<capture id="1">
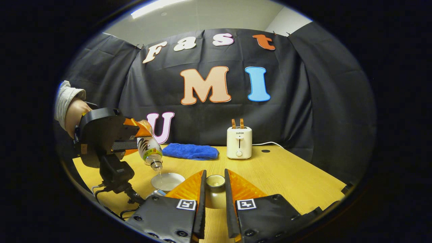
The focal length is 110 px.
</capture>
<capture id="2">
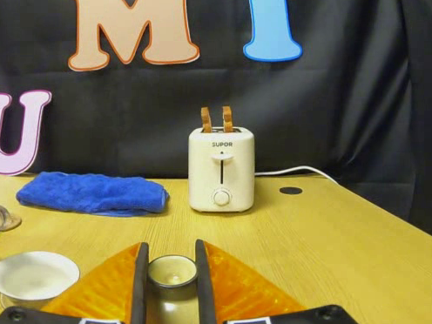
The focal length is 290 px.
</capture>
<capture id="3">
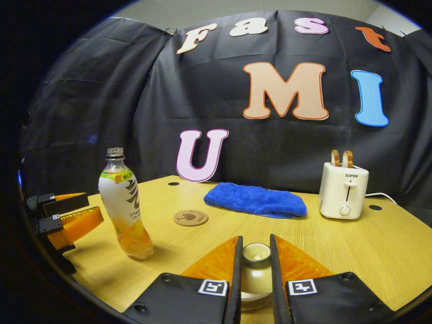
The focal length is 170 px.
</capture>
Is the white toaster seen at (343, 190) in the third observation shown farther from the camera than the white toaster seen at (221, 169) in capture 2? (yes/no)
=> No
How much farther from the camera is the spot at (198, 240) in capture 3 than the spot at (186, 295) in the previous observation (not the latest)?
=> 19.5 centimeters
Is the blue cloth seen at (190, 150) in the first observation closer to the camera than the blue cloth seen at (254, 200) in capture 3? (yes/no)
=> No
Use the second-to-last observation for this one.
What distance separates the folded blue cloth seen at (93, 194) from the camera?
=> 56.4 centimeters
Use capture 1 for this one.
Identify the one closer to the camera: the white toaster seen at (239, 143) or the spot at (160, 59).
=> The white toaster seen at (239, 143)
